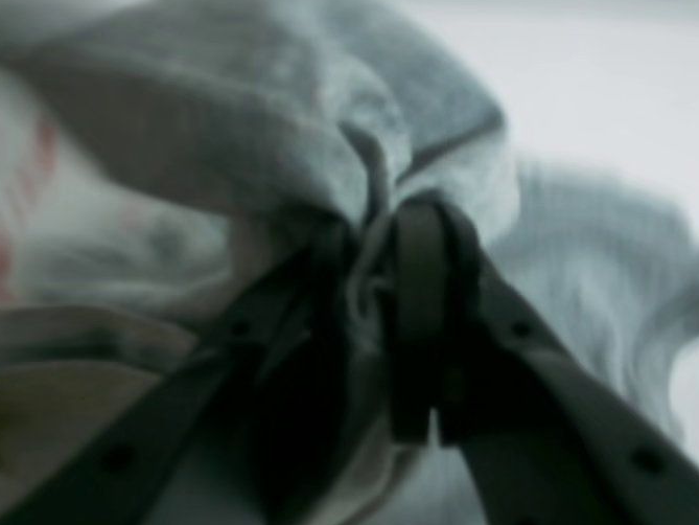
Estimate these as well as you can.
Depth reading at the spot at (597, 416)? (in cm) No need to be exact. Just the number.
7
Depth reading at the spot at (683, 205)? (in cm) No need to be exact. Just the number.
42
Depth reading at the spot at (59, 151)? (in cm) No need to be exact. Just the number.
45
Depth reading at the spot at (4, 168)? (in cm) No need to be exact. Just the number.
44
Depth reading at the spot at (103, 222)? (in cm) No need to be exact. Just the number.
41
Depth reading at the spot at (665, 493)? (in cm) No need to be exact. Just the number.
6
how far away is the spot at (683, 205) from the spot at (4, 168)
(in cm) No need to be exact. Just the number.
51
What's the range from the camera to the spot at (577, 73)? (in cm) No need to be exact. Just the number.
50
